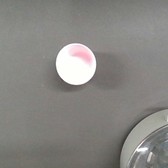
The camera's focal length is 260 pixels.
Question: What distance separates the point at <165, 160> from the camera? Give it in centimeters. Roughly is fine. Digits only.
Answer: 55

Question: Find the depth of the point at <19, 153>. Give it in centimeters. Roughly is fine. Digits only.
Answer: 61

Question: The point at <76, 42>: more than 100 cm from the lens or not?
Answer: no

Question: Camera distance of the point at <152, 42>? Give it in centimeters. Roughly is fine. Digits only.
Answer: 57

